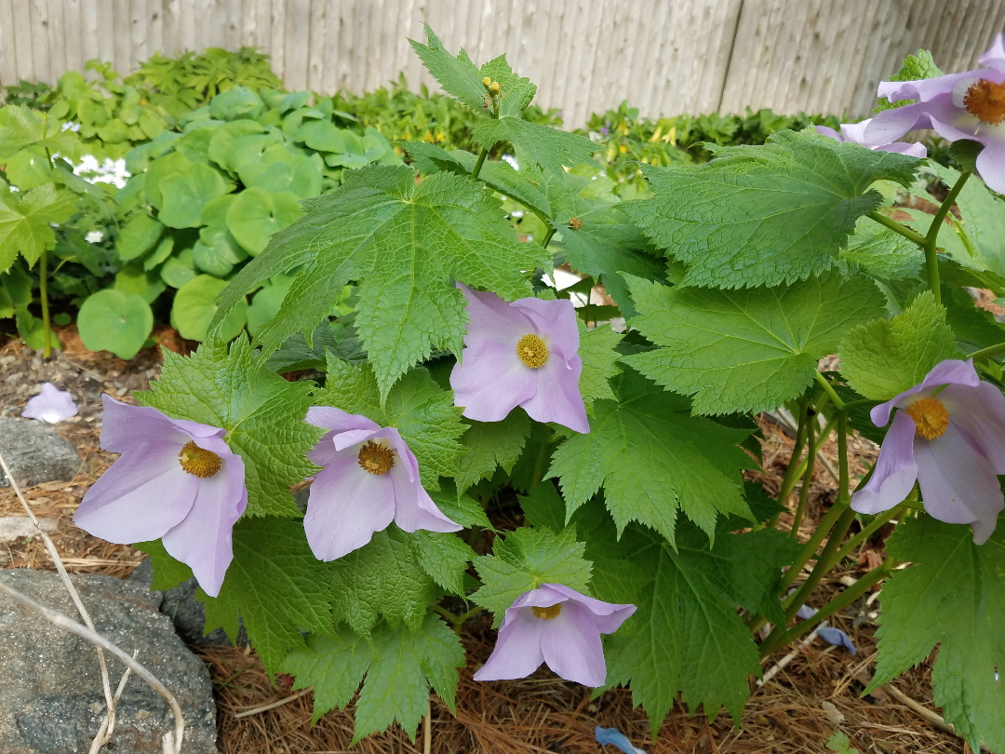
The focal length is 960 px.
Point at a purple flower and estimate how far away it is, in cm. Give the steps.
Position in the image: (167, 490)
Edge pixels: (101, 397), (230, 560)
Size in the image = √((230 − 101)² + (560 − 397)²) = 208 px
True size ≈ 8.7 cm
Depth = focal length × true size / size in the image = 960 × 8.7 / 208 = 40.2 cm
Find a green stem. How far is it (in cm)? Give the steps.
Position in the image: (832, 606)
Edge pixels: (761, 655), (893, 563)
Size in the image = √((893 − 761)² + (655 − 563)²) = 161 px
True size ≈ 8.7 cm
Depth = focal length × true size / size in the image = 960 × 8.7 / 161 = 51.9 cm
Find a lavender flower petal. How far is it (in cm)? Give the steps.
Position in the image: (891, 469)
Edge pixels: (871, 513), (912, 419)
Size in the image = √((912 − 871)² + (513 − 419)²) = 103 px
True size ≈ 3.9 cm
Depth = focal length × true size / size in the image = 960 × 3.9 / 103 = 36.3 cm
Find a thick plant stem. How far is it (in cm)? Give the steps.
Position in the image: (934, 236)
Edge pixels: (936, 302), (961, 173)
Size in the image = √((961 − 936)² + (302 − 173)²) = 131 px
True size ≈ 5.9 cm
Depth = focal length × true size / size in the image = 960 × 5.9 / 131 = 43.2 cm
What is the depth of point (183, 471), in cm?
41.5
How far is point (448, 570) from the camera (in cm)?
43.6
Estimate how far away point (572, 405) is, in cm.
41.9
